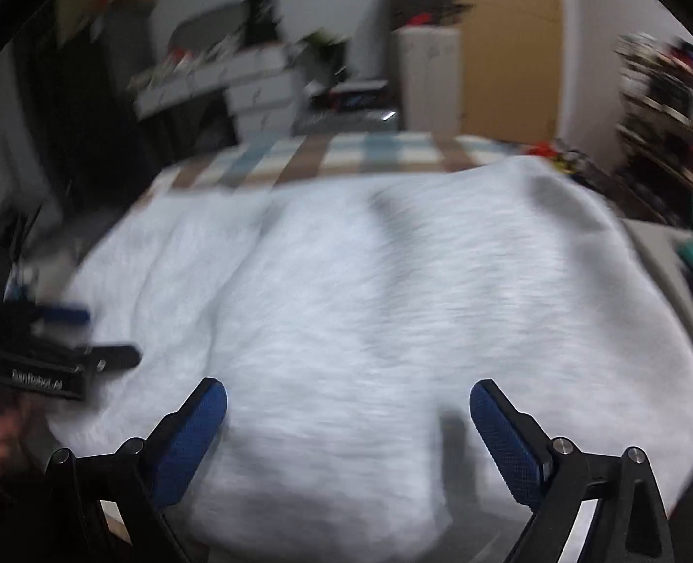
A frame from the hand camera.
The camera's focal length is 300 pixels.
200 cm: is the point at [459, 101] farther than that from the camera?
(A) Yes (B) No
B
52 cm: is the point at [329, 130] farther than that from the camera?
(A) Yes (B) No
A
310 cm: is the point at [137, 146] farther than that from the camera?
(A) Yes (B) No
B
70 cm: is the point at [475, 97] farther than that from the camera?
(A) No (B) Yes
B
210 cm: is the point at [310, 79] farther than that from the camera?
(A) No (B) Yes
A
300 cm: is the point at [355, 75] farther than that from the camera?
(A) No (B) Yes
A
